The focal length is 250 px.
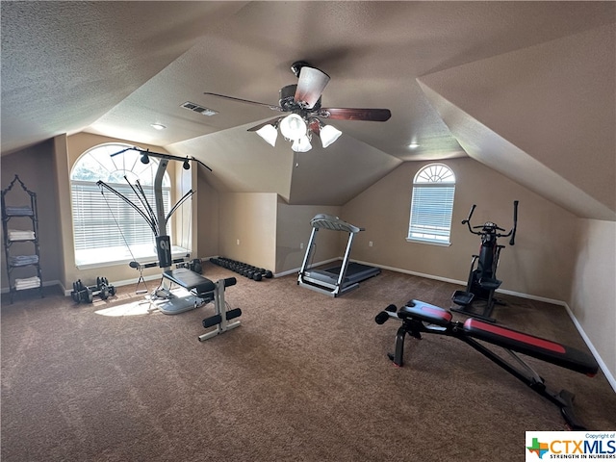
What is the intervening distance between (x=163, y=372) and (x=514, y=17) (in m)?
3.47

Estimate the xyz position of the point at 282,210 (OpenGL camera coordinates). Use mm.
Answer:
(-508, 412, -4969)

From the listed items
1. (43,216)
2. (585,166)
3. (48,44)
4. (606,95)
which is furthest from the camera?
(43,216)

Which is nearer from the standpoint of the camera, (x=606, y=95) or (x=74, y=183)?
(x=606, y=95)

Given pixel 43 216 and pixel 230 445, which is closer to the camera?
pixel 230 445

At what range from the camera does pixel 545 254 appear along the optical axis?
4.14 metres

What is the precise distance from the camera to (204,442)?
5.25ft

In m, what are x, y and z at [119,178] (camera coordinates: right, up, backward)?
(-3.43, 0.96, -4.55)

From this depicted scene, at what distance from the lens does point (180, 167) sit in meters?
5.20

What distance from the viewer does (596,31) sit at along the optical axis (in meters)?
1.38

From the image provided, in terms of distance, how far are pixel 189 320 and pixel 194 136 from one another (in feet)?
9.13

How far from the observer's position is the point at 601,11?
48.9 inches

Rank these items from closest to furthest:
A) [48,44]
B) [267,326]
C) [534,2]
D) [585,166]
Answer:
[48,44]
[534,2]
[585,166]
[267,326]

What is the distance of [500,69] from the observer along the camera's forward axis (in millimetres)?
1715

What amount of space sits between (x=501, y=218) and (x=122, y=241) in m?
7.01

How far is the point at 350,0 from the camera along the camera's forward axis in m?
1.23

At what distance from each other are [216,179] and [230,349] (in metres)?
3.92

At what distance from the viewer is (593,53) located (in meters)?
1.43

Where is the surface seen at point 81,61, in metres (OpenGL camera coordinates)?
(-1.16, 0.87, -1.28)

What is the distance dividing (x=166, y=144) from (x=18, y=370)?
385 centimetres

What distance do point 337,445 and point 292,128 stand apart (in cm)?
234

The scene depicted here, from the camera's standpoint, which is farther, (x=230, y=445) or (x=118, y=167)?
(x=118, y=167)

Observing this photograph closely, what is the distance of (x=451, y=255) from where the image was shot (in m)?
5.02
